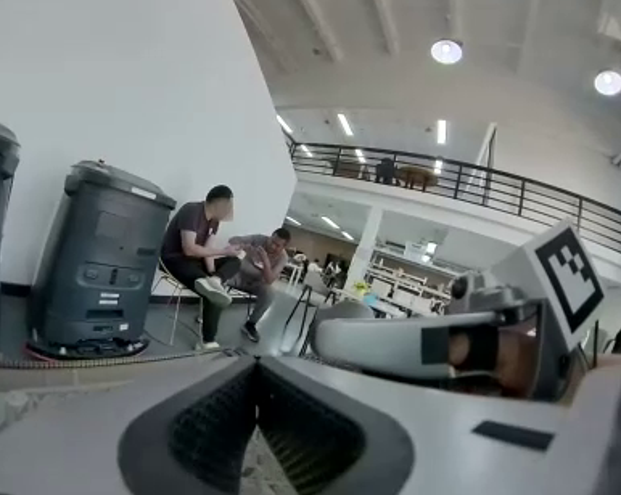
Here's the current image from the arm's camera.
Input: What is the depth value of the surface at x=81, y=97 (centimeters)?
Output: Around 100.0 centimeters.
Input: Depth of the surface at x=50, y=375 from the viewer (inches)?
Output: About 8.8 inches from the camera.
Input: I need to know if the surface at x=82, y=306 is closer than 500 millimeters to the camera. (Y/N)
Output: N
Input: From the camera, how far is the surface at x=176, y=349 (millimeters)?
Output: The depth is 1502 millimeters.
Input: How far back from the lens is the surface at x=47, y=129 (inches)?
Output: The depth is 34.4 inches.
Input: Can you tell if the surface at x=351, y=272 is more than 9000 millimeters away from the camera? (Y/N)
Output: N
